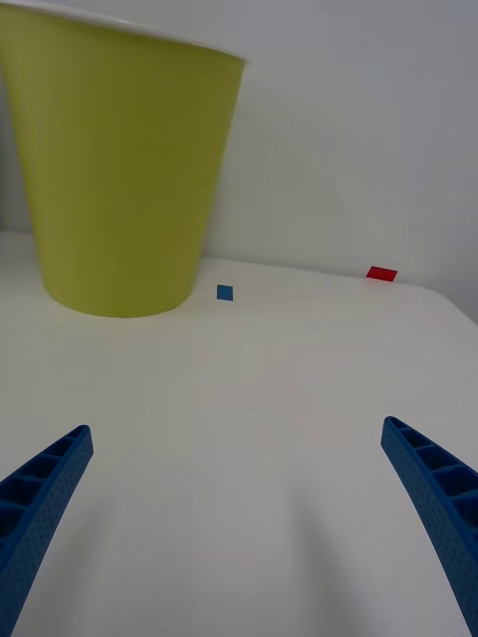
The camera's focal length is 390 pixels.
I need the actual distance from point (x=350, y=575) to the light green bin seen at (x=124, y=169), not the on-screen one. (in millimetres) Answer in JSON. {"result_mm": 303}
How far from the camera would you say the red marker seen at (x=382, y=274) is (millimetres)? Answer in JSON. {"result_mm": 596}
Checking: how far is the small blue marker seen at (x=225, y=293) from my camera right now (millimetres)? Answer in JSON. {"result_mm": 458}
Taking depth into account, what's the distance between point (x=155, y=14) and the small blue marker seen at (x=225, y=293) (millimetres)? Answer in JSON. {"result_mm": 302}
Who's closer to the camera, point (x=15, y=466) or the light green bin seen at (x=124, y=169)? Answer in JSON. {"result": "point (x=15, y=466)"}
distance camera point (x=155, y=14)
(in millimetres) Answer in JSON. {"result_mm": 405}
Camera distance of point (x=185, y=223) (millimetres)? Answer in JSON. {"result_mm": 351}
